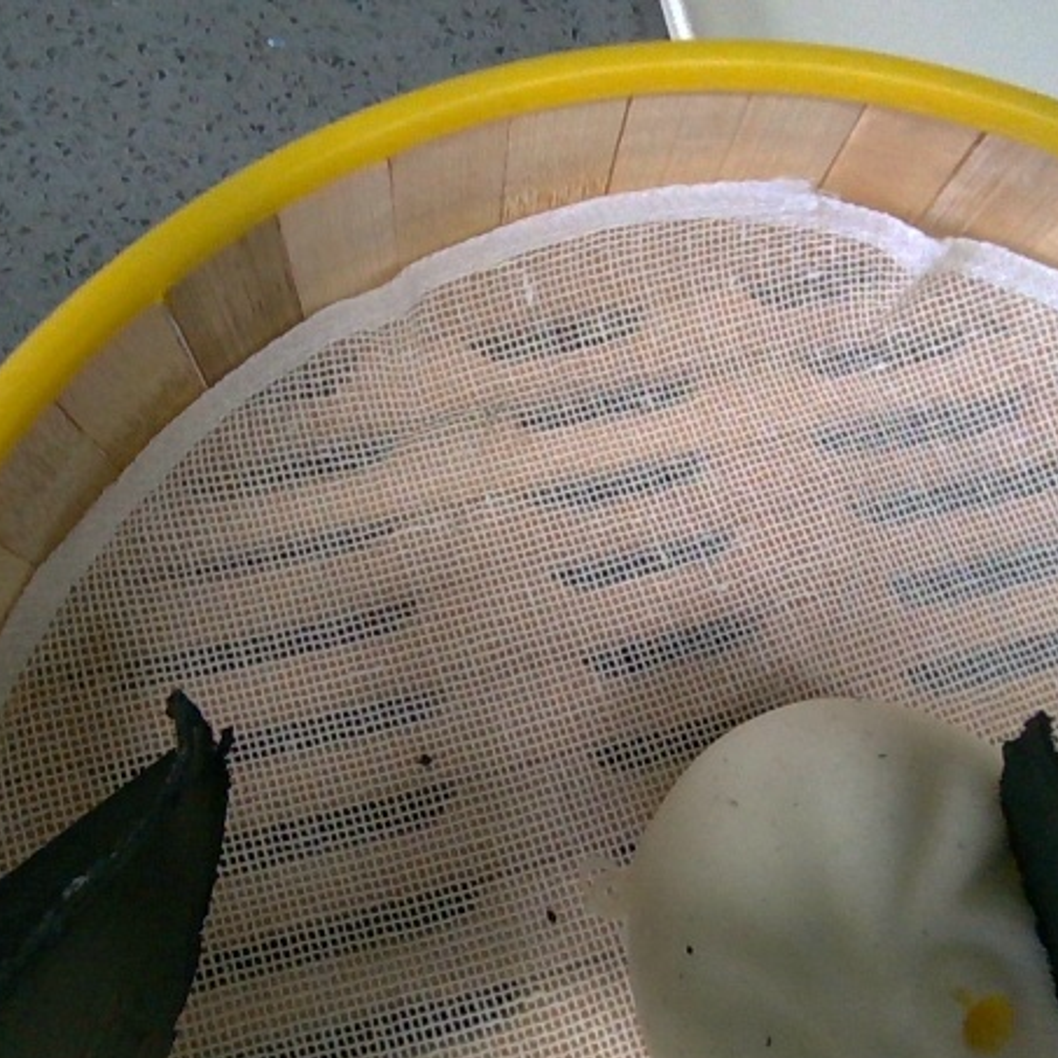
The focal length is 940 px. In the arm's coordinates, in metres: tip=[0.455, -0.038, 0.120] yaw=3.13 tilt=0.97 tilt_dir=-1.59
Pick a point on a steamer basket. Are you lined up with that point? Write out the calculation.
Steamer basket: at (951, 152)
Going straight down, the gripper lands at: (577, 823)
Gap right in the image ≈ 0.052 m
Gap up in the image ≈ 0.090 m
Image right, in the arm's axes = (cos(yaw), sin(yaw)) = (cos(3.13), sin(3.13)) = (-1.000, 0.012)
Image up, in the arm's axes = (-sin(yaw), cos(yaw)) = (-0.012, -1.000)
Move = gap right × image right + gap up × image up = 0.052 × (-1.000, 0.012) + 0.090 × (-0.012, -1.000) = (-0.053, -0.089) m
New position = tip + move = (0.455, -0.038) + (-0.053, -0.089) = (0.402, -0.127) m
Distance to move = √((-0.053)² + (-0.089)²) = 0.104 m
Lined up (within 0.02 m)? 0.104 ≥ 0.02, so no
